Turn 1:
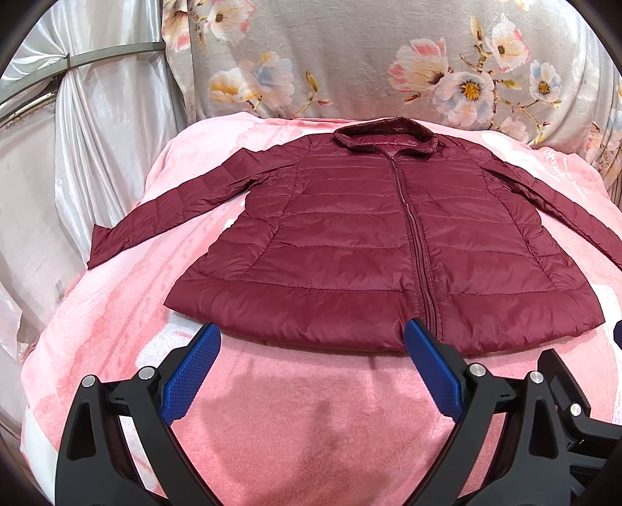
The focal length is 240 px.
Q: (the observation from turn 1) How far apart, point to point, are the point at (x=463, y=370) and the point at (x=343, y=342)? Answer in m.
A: 0.117
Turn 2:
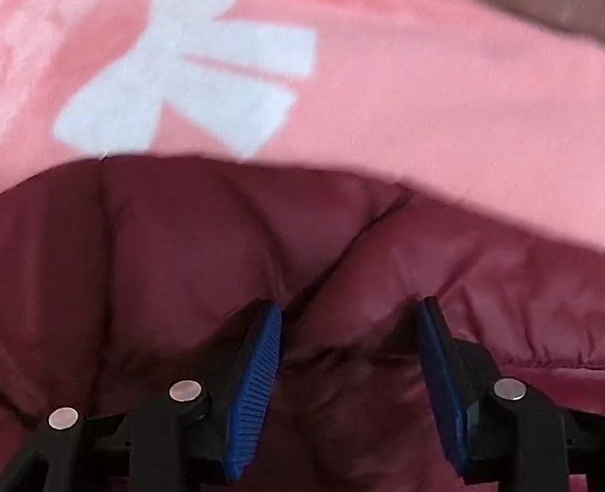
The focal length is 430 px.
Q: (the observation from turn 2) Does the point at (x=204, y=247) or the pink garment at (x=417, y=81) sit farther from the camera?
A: pink garment at (x=417, y=81)
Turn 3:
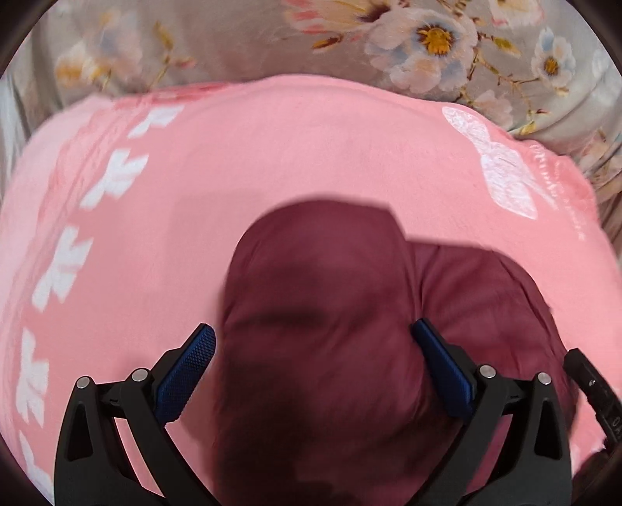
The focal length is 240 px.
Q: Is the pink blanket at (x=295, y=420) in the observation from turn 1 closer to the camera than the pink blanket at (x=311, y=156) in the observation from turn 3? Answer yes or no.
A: Yes.
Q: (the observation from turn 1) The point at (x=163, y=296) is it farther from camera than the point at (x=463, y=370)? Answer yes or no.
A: Yes.
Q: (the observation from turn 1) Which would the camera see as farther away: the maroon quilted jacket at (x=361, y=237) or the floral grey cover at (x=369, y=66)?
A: floral grey cover
